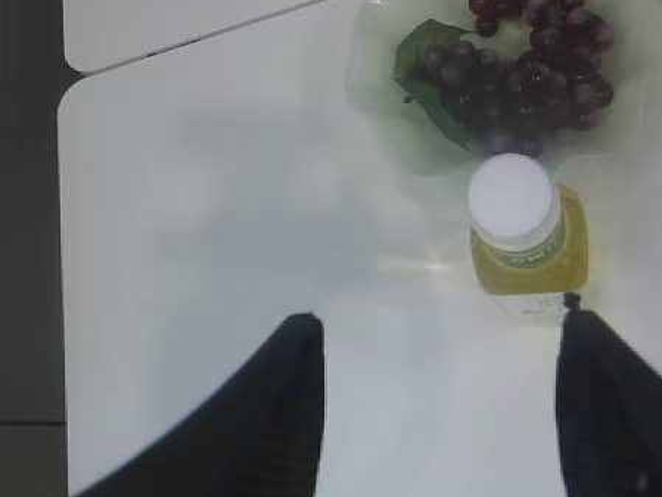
Operator: Is the bottle located at (x=528, y=220) sitting left or right of the fingertips?
Robot: Right
Operator: How far ahead, along the approach direction, is the bottle located at (x=528, y=220) from the gripper fingers, in cm?
Robot: About 17.7cm
